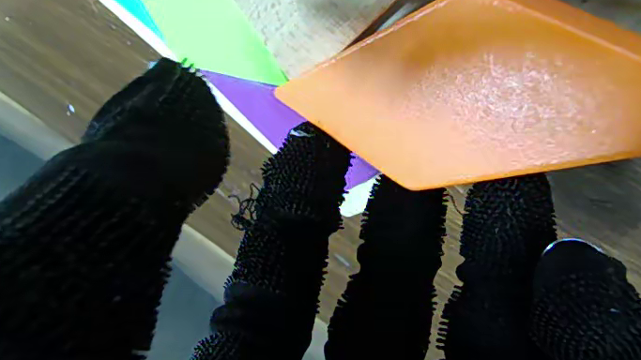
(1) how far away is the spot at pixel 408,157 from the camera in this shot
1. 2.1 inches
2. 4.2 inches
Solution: 2.
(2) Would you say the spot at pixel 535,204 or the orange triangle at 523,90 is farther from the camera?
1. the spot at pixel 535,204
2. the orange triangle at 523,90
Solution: 1.
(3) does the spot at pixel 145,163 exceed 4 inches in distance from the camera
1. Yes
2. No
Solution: 2.
